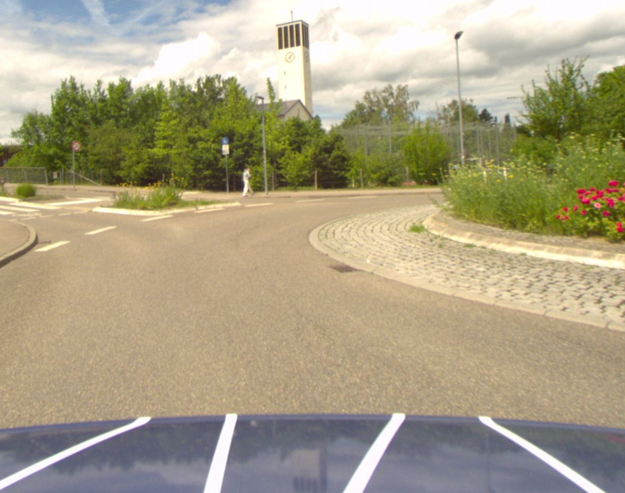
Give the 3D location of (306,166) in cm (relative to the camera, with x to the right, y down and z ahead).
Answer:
(-59, -456, 2823)

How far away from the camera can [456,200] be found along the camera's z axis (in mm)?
11050

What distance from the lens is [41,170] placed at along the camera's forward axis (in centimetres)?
3706

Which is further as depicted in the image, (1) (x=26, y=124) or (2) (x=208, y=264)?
(1) (x=26, y=124)

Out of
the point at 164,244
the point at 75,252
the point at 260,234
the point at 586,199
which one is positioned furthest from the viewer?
the point at 260,234

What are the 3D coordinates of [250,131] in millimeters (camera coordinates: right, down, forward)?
(-3927, -6812, 28649)

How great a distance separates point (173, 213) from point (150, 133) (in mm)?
21126

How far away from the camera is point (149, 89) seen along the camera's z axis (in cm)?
3891

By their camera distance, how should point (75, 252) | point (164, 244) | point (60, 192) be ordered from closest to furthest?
point (75, 252) < point (164, 244) < point (60, 192)

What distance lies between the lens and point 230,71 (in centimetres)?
4342

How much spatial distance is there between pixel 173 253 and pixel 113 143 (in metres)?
24.7

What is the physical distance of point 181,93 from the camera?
130 ft

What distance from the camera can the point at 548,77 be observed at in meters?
30.8

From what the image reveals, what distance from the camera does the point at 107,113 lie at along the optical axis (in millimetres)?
38105

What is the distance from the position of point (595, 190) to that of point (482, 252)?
247cm

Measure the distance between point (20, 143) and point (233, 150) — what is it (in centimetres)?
2161

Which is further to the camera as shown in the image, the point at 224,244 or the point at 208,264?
the point at 224,244

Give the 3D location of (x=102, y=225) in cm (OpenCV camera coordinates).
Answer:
(-667, -62, 1467)

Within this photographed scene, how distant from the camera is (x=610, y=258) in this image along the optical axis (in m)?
7.66

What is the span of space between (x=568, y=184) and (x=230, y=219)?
8.94 meters

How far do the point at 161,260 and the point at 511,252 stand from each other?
594 centimetres

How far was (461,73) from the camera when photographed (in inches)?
1070

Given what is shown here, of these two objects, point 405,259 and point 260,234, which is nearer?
point 405,259
